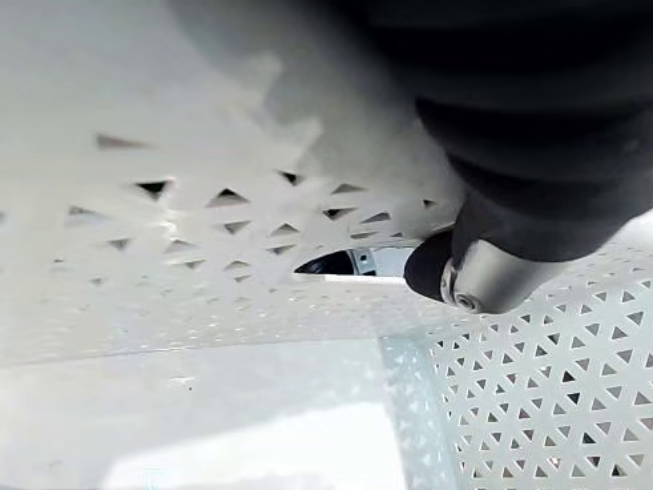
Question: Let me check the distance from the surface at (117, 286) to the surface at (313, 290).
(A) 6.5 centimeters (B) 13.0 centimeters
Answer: A

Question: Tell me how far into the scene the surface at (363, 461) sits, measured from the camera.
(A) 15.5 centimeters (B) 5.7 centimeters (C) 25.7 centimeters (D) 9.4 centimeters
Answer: C

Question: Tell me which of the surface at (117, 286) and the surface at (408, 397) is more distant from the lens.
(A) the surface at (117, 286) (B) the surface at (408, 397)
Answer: B

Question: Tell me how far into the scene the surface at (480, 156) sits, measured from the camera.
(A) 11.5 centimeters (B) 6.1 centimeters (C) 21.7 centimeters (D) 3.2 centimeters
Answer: B

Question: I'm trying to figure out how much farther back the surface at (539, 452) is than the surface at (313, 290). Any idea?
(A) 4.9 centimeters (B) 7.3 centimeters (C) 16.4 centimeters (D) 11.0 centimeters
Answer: B

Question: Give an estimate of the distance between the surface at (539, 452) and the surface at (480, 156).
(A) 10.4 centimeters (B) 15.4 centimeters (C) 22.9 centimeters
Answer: C

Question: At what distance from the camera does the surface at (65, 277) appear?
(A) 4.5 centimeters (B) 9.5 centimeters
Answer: B

